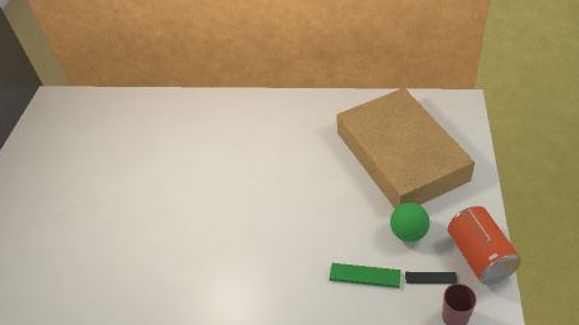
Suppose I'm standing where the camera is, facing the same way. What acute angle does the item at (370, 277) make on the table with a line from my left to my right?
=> 11°
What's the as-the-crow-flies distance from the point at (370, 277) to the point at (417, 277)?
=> 76 millimeters
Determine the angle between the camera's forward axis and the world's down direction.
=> 42°
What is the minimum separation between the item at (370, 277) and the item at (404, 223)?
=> 50 millimeters
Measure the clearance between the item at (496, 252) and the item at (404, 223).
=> 30 millimeters
